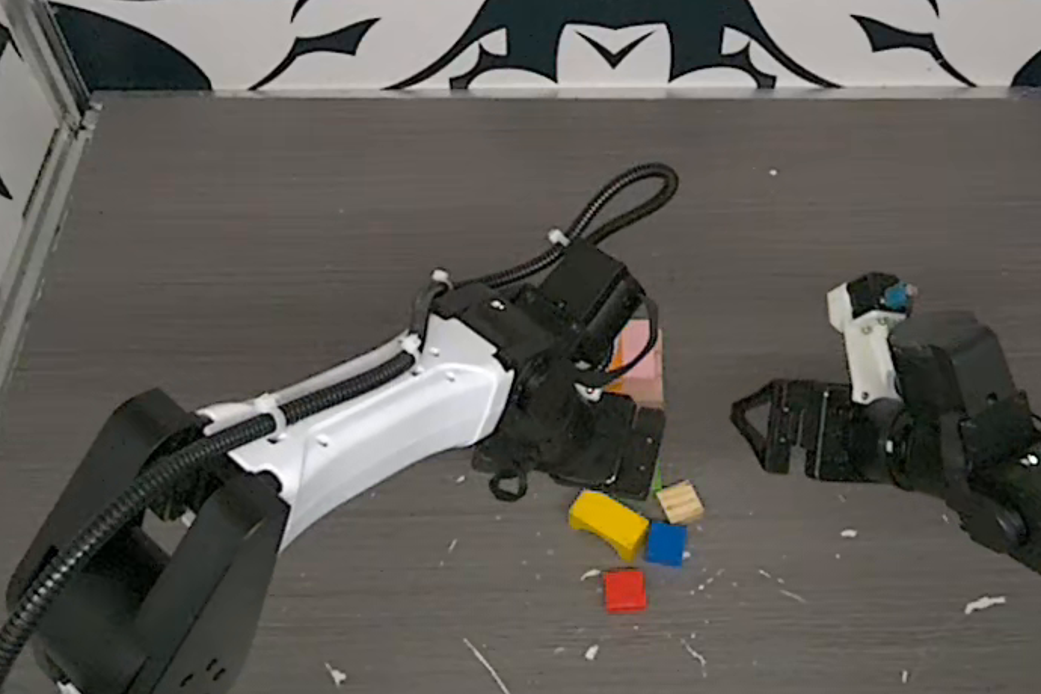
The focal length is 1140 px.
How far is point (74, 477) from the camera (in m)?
0.495
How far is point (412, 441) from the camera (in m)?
0.599
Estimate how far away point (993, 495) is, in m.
0.651
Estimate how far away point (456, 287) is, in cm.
67.3
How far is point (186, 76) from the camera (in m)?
1.260
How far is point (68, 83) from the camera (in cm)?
123.7
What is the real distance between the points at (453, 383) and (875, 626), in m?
0.463
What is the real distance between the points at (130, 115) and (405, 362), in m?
0.803
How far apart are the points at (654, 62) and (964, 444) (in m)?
0.661
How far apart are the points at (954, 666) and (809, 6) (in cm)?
65.4
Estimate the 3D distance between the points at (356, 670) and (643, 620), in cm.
21.9
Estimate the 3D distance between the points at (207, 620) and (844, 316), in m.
0.497
